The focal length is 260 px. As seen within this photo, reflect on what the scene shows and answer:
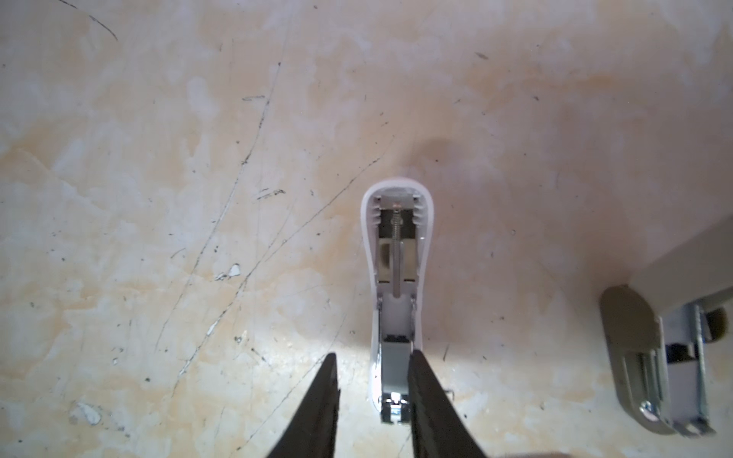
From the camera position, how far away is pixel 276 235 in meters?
0.141

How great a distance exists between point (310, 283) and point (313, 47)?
0.396 feet

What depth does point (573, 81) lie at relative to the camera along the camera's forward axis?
128 mm

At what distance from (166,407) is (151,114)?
15.8cm

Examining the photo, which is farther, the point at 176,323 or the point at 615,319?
the point at 176,323

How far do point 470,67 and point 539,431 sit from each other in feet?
0.579

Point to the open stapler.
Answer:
(396, 245)

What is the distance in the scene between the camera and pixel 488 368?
0.130 meters

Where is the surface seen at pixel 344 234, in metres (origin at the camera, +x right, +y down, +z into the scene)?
(-0.014, 0.006, 0.138)

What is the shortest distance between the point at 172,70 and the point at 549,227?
0.222 metres

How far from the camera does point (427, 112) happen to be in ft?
0.442

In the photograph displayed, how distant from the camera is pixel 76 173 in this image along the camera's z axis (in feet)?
0.500

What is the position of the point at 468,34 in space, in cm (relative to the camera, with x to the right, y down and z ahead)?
(5.0, -9.2, 13.3)

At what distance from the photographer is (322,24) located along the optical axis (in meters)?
0.140

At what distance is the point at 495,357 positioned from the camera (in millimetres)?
130

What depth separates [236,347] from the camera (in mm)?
142
